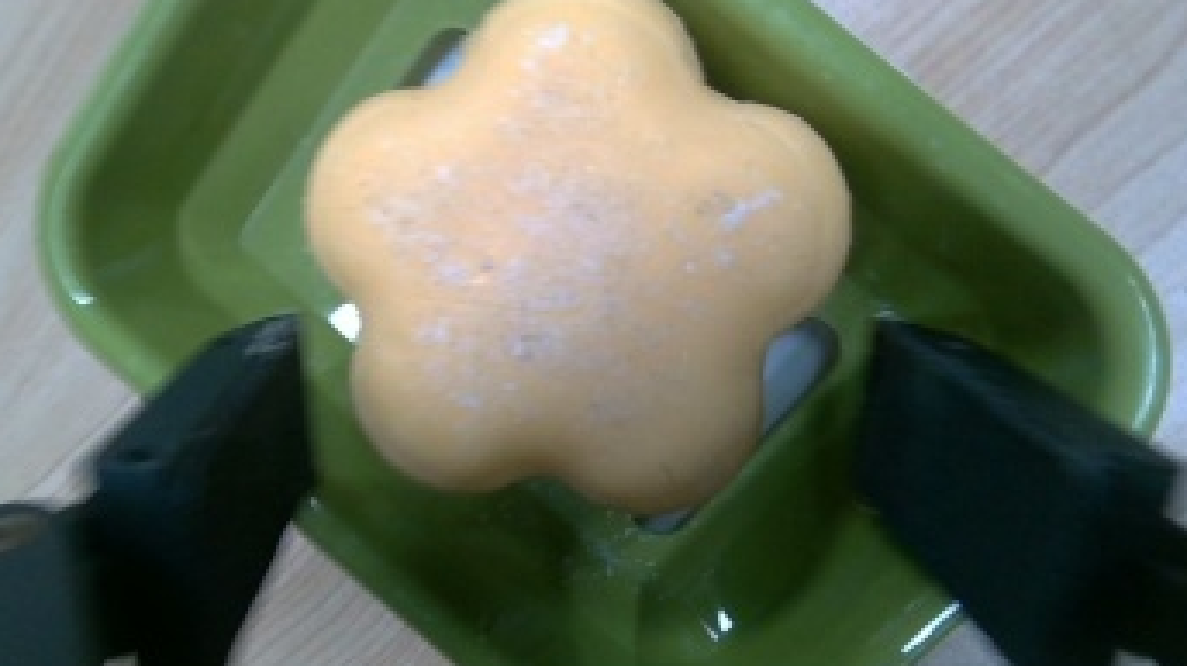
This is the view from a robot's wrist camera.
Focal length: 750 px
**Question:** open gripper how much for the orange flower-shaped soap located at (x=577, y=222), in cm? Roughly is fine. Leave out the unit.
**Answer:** 6

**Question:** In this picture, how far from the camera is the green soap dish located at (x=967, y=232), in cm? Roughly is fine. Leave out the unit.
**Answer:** 9

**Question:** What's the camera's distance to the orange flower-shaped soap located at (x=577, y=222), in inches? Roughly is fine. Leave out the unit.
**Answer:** 3

